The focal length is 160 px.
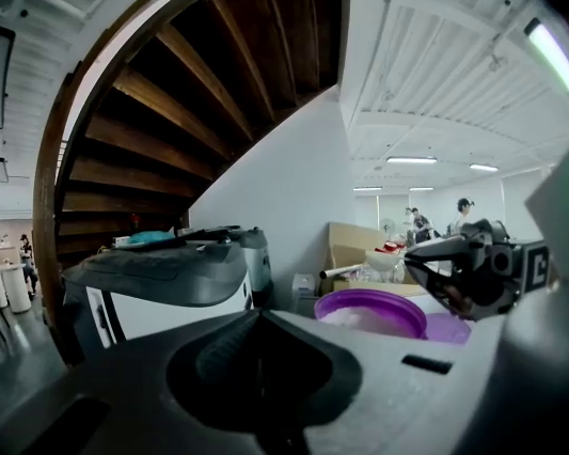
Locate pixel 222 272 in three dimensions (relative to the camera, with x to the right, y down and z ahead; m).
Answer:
(-0.156, 0.117, 0.379)

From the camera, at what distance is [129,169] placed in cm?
75.3

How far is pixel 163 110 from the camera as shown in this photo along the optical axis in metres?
0.595

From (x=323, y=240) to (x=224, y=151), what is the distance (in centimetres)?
120.7

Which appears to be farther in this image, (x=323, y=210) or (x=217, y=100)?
(x=323, y=210)

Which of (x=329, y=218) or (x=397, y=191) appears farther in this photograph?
(x=397, y=191)

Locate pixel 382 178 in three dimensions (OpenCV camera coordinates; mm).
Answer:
(2982, -1452, 4488)

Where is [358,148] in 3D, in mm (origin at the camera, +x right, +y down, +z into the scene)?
(1541, -1598, 3051)

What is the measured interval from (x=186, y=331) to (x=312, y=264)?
4.898ft

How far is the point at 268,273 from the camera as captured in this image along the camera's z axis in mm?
1174

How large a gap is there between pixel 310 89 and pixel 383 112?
52.37 inches

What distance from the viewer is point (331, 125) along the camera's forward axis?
1.395 m

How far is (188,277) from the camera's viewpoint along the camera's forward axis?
30.4 cm

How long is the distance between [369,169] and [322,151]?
2939 millimetres

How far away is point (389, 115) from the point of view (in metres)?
1.850

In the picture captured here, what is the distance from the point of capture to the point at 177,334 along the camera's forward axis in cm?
5.7

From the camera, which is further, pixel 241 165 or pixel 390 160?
pixel 390 160

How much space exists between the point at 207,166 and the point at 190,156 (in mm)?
249

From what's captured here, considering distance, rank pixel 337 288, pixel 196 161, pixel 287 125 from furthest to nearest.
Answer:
pixel 287 125 → pixel 196 161 → pixel 337 288

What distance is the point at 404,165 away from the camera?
11.784ft

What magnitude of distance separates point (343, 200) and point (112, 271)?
157.5cm

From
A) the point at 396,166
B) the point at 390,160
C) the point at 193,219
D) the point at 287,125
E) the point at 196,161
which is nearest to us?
the point at 196,161

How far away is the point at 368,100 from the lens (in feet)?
5.446
